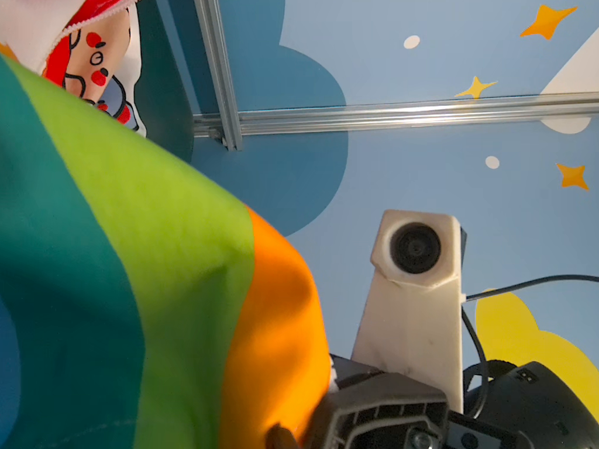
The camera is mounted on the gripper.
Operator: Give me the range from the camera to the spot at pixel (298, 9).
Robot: 60.1 cm
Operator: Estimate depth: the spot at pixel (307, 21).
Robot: 62.2 cm
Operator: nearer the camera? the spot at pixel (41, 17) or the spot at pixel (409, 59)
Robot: The spot at pixel (41, 17)
